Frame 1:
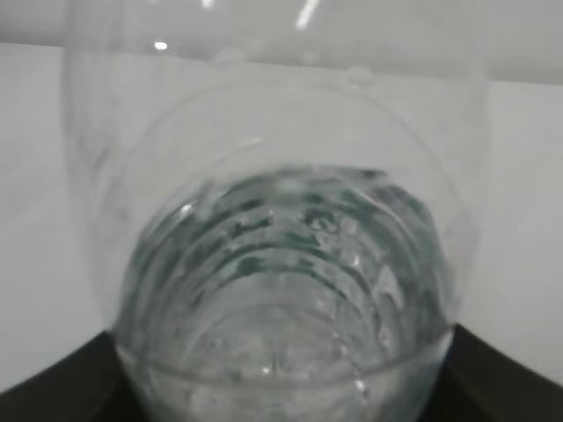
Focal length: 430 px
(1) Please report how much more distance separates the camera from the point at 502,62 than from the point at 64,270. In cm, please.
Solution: By about 9.9 cm.
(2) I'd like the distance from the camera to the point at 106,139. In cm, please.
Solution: Somewhere near 35.1 cm.
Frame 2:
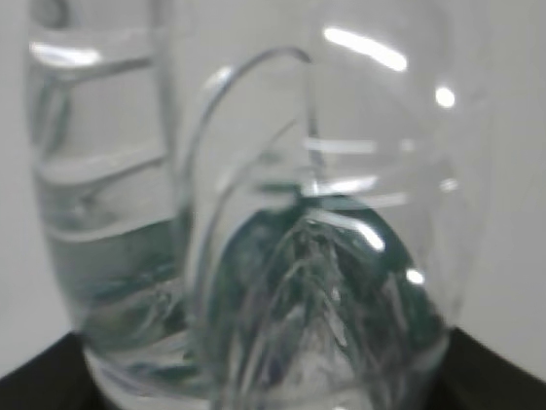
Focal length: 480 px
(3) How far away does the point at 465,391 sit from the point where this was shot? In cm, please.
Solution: The depth is 6.8 cm.
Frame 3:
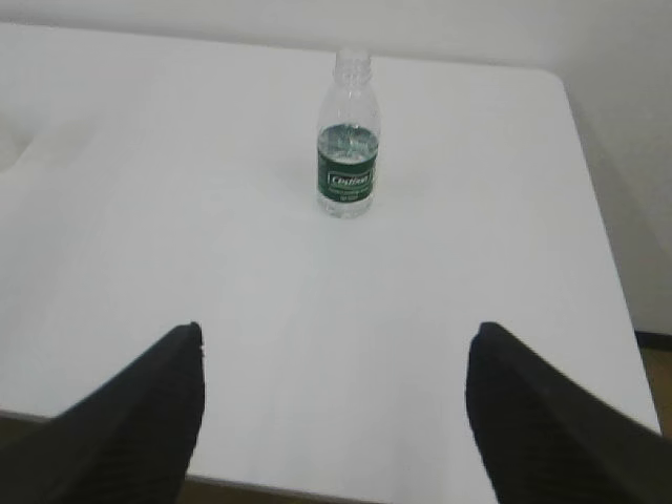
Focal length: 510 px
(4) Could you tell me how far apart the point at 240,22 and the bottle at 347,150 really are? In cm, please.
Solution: The distance is about 40.2 cm.
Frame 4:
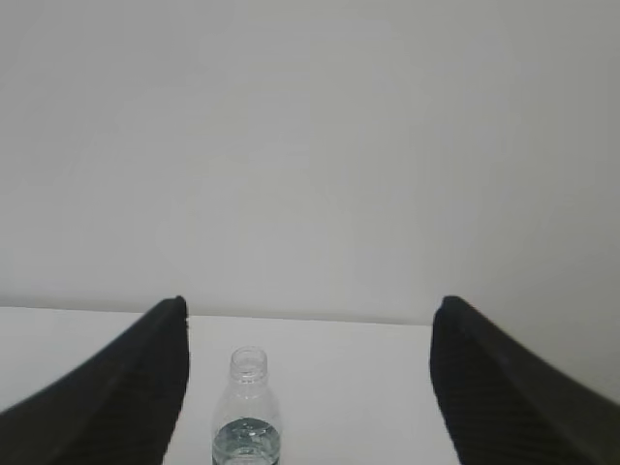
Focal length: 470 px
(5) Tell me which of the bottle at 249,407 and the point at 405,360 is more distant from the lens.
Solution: The point at 405,360 is more distant.
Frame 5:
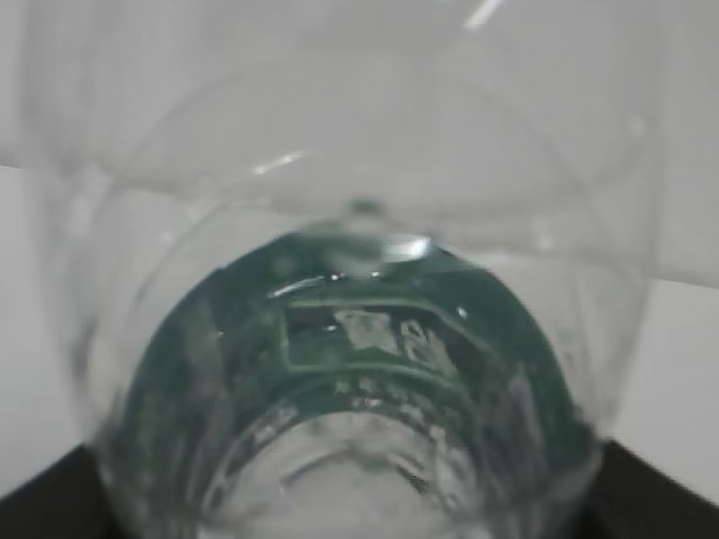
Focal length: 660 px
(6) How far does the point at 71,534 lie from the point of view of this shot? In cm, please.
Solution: It's about 6.7 cm away.
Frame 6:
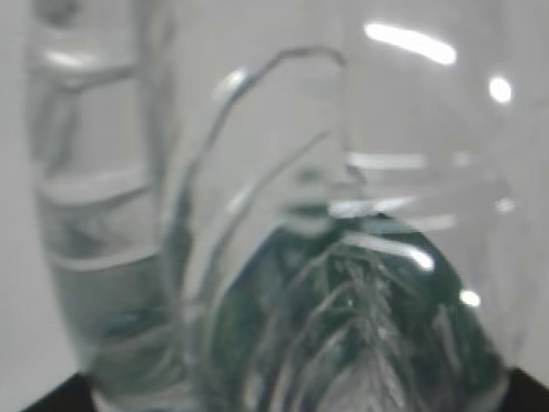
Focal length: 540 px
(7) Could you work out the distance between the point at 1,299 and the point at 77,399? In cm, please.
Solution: Somewhere around 21.2 cm.
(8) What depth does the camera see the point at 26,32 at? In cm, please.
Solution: The point at 26,32 sits about 28.0 cm away.
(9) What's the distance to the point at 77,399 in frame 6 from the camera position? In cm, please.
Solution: Close to 8.0 cm.
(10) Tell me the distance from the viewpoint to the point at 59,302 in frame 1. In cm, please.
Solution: 21.1 cm from the camera.
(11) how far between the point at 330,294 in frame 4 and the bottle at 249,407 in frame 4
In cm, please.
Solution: Roughly 34.7 cm.
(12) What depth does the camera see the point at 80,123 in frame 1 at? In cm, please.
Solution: Depth: 38.6 cm.
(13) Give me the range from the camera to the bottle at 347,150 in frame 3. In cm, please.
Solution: Maybe 47.0 cm.
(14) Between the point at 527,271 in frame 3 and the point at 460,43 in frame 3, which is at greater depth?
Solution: It's the point at 460,43 in frame 3.
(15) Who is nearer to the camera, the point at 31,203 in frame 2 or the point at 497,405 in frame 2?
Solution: That's the point at 497,405 in frame 2.
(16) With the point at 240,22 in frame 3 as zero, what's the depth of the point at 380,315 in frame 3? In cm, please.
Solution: About -29.5 cm.
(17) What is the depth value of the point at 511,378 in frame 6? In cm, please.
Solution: About 8.5 cm.
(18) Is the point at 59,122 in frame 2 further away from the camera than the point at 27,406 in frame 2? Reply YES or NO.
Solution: YES
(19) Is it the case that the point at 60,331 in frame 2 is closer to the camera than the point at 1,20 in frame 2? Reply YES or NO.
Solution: NO
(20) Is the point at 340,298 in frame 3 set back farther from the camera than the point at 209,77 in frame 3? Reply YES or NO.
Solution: NO
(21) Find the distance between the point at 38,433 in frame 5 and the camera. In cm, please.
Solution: It's about 36.3 cm away.
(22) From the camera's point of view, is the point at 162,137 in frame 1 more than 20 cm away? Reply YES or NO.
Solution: YES
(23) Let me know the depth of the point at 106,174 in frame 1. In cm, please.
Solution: I'd estimate 30.5 cm.
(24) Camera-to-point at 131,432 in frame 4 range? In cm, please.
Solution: That's 8.6 cm.
